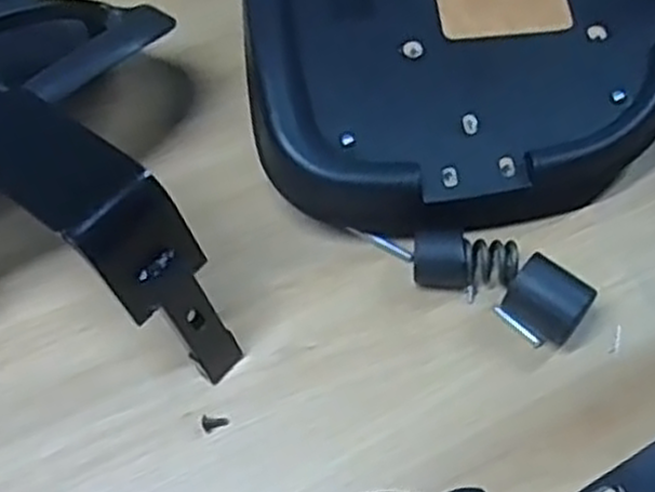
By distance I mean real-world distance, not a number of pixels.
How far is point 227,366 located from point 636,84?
451 mm

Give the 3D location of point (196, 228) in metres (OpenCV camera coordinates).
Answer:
(-0.118, -0.013, 0.757)

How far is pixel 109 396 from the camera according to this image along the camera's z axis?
27.82 inches

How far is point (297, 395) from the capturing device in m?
0.695

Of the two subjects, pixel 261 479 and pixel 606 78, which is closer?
pixel 261 479

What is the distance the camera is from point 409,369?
0.698 meters

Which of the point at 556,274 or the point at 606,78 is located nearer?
the point at 556,274

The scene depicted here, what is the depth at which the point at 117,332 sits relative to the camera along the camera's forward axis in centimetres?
74.1

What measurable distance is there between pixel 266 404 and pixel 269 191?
204 mm

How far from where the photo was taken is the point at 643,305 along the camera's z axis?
2.399ft

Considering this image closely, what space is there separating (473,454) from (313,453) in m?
0.133

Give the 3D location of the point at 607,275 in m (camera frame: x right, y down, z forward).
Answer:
(0.262, 0.028, 0.747)

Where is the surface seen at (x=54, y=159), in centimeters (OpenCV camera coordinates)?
(-20.0, -6.1, 62.4)

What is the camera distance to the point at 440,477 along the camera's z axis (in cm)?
64.2

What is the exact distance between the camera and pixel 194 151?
86.1 cm

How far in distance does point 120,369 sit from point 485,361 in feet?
1.057

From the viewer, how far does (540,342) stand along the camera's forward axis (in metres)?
0.700

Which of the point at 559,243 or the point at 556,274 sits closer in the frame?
the point at 556,274

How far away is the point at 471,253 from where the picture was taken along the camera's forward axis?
0.731m

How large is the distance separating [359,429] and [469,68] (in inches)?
14.06

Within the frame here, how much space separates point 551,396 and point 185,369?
320 mm
